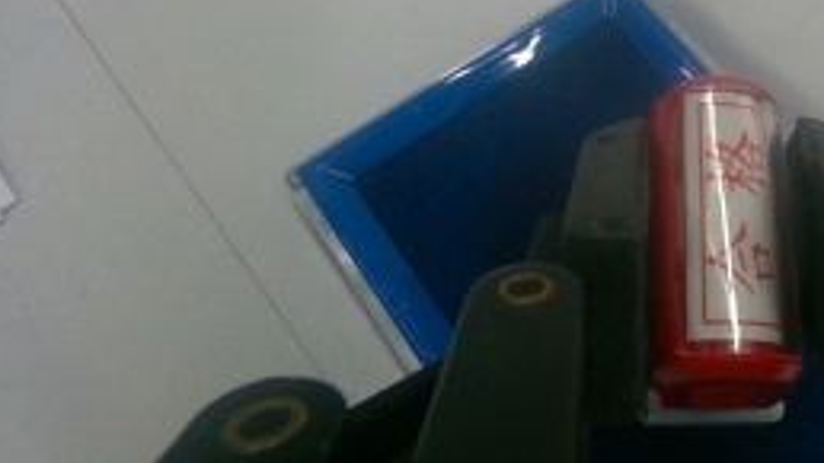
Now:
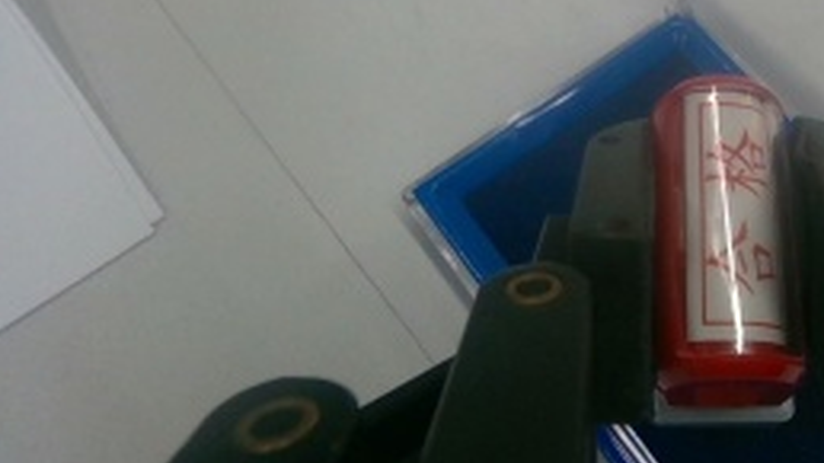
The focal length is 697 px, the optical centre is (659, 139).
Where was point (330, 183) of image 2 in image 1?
[214, 164]
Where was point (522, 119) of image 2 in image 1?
[428, 93]
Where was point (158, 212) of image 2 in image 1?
[10, 197]
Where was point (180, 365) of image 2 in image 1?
[17, 371]
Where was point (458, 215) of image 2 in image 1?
[346, 198]
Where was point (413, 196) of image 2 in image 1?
[296, 177]
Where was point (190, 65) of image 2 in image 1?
[64, 34]
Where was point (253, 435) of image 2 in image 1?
on the gripper
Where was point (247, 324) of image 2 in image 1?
[103, 322]
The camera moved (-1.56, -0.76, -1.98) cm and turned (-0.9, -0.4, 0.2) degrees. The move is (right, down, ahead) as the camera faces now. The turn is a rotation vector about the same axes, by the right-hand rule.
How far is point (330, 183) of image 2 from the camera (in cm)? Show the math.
In image 1: (214, 164)
Lens distortion: small
Without the rotation = (214, 164) rotated by (0.9, 0.4, -0.2) degrees = (221, 154)
Parallax in x = 221 − 330 = -109 px
Pixels from centre = 221 − 659 = -438 px
Depth = (focal length × move right − pixels from centre × move ahead) / parallax = (697 × (-1.56) − (-438) × (-1.98)) / (-109) = (-1087.32 − 867.24) / (-109) = -1954.56 / (-109) = 17.9 cm
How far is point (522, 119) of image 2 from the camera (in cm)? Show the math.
In image 1: (428, 93)
Lens distortion: small
Without the rotation = (428, 93) rotated by (0.9, 0.4, -0.2) degrees = (433, 83)
Parallax in x = 433 − 522 = -89 px
Pixels from centre = 433 − 659 = -226 px
Depth = (focal length × move right − pixels from centre × move ahead) / parallax = (697 × (-1.56) − (-226) × (-1.98)) / (-89) = (-1087.32 − 447.48) / (-89) = -1534.8 / (-89) = 17.2 cm
